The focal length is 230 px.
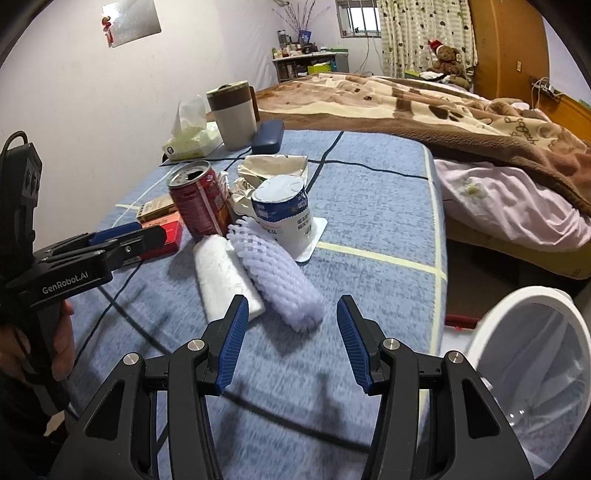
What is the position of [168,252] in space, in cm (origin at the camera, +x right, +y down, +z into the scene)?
(-14.9, 0.8, 25.1)

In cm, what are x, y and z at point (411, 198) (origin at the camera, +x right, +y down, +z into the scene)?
(14.5, -5.5, 24.1)

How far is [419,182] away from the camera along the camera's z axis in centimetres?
26.0

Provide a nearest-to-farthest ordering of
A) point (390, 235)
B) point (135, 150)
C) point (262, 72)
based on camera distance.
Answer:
point (390, 235) → point (135, 150) → point (262, 72)

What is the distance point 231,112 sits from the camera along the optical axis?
0.371 m

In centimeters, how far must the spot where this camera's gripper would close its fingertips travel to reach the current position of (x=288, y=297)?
2.1

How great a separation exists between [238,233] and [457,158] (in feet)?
1.665

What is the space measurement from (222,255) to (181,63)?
1682 mm

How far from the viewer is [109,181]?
0.960 metres

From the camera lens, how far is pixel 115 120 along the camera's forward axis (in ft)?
2.830

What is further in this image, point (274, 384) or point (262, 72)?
point (262, 72)

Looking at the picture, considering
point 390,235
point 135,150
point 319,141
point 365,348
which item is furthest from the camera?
point 135,150

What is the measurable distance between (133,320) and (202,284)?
99 mm

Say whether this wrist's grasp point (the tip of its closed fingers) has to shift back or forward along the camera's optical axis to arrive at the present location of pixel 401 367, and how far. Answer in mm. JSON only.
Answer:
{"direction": "back", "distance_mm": 68}

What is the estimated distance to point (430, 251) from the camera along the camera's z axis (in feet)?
0.617

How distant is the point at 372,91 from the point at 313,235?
996mm

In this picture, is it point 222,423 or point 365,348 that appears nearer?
point 365,348

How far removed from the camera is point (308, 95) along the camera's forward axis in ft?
2.864

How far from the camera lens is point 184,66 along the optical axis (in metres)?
1.097

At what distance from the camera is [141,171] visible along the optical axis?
1.141 m

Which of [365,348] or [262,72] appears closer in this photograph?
[365,348]

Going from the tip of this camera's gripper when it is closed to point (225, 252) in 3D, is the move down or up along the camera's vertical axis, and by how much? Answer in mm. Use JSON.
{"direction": "up", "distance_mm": 30}

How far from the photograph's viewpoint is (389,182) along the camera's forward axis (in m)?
0.266

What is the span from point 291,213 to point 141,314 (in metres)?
0.187

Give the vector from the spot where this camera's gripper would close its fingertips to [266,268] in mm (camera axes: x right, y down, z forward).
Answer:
(-18, -19, 41)

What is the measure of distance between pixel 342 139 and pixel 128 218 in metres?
0.417

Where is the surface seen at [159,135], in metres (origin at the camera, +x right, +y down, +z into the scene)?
(-0.844, -0.709, 1.167)
